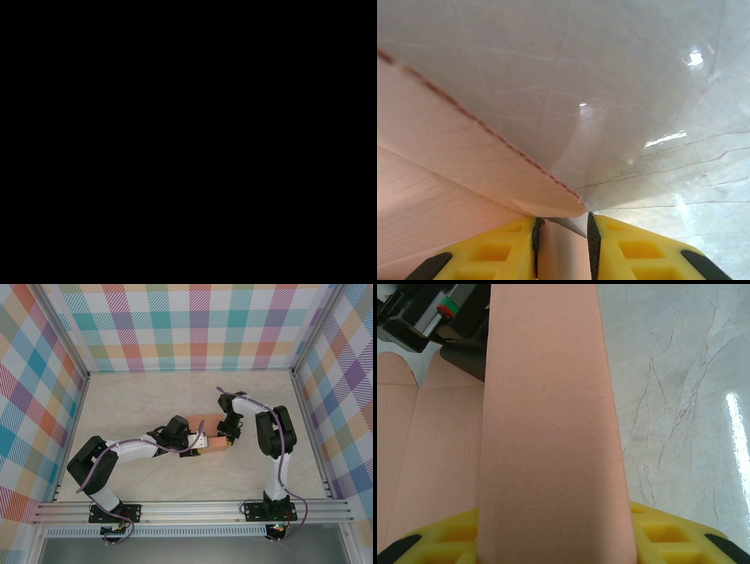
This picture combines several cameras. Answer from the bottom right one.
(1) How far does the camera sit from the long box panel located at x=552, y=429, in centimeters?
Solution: 6.6 cm
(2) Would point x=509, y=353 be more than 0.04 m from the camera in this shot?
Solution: yes
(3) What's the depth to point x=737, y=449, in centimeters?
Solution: 14.3 cm
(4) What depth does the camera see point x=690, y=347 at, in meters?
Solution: 0.171 m
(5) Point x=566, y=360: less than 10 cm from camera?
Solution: yes
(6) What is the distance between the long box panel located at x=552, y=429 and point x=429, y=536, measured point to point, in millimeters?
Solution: 45 mm
